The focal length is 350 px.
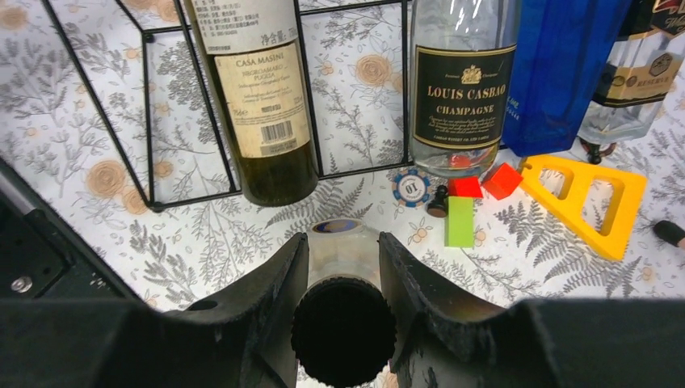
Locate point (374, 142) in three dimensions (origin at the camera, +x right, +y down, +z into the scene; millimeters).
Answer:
(31, -59, 374)

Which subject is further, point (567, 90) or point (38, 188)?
point (38, 188)

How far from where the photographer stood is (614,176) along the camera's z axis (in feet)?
1.196

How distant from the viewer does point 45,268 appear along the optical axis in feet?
1.069

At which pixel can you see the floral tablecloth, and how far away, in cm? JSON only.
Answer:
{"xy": [203, 234], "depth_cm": 34.7}

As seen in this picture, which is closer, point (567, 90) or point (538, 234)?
point (567, 90)

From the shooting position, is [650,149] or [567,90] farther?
[650,149]

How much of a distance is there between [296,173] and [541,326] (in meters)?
0.271

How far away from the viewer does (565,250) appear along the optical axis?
1.180 ft

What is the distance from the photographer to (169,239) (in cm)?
34.4

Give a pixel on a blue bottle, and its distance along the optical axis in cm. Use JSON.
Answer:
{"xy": [565, 73], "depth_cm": 29.6}

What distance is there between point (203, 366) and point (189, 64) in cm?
40.4

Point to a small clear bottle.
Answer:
(343, 251)

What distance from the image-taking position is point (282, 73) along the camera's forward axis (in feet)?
0.816

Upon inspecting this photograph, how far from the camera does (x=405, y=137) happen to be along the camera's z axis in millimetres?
370

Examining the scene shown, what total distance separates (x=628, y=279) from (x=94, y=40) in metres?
0.628

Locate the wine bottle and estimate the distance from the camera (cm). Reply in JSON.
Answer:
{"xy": [259, 105], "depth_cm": 25.3}

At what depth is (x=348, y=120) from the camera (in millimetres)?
378

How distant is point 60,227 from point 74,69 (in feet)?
0.566

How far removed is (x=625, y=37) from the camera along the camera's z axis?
0.287 meters

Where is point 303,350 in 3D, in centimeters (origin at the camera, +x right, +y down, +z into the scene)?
(-1.2, 4.2, 9.6)
